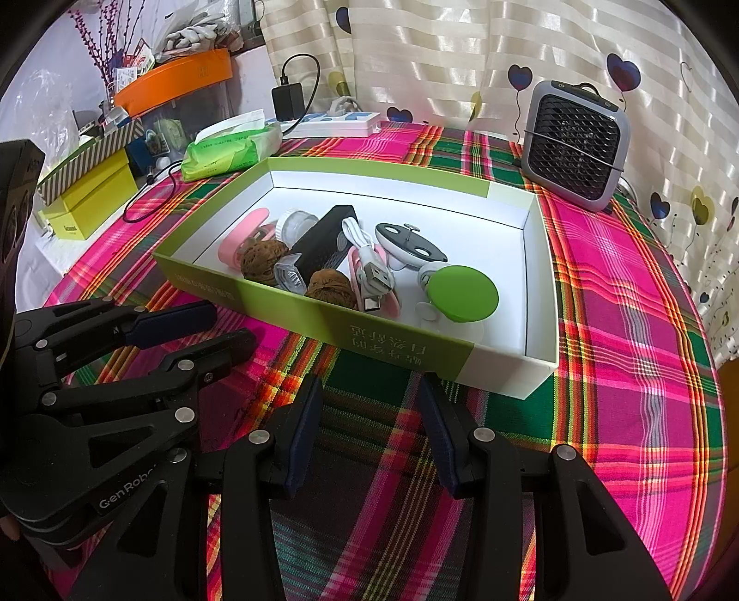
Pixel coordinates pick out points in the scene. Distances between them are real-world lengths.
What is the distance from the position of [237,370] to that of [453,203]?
194 mm

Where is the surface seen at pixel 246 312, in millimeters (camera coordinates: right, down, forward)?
(-70, 1, 154)

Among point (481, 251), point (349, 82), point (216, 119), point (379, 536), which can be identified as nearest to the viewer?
point (379, 536)

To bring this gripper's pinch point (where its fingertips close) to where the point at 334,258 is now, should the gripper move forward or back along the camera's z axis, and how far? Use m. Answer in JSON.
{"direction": "forward", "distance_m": 0.037}

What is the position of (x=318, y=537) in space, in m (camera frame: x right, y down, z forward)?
(-0.020, 0.093, 0.087)

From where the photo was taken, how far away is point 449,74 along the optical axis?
32.0 cm

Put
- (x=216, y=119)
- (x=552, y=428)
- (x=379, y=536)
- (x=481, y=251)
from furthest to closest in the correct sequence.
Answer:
(x=216, y=119) → (x=481, y=251) → (x=552, y=428) → (x=379, y=536)

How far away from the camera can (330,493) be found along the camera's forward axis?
0.326ft

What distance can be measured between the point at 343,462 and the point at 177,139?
60.7 centimetres

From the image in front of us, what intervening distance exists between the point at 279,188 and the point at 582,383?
0.969ft

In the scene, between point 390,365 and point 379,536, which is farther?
point 390,365

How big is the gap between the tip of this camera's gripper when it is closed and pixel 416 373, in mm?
23

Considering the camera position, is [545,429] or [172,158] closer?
[545,429]

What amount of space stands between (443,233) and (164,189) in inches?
15.82

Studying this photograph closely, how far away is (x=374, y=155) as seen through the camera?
0.312 m

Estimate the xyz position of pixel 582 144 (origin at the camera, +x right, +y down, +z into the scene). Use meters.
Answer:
(0.219, -0.170, 0.191)

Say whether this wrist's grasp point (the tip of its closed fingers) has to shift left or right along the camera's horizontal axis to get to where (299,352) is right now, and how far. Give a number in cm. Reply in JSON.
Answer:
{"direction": "left", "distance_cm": 3.7}

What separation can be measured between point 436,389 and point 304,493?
0.071 metres

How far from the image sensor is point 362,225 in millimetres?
208

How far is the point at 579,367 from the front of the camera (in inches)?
4.93

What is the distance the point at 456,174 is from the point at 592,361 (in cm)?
16.0

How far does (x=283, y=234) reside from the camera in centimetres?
17.3

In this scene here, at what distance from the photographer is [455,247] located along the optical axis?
0.188m

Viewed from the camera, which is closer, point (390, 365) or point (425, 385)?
point (425, 385)

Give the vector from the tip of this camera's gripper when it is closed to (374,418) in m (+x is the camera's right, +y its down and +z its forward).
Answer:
(0.002, 0.011, -0.009)

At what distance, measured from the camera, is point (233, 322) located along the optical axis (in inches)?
6.14

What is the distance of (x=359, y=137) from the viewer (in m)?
0.366
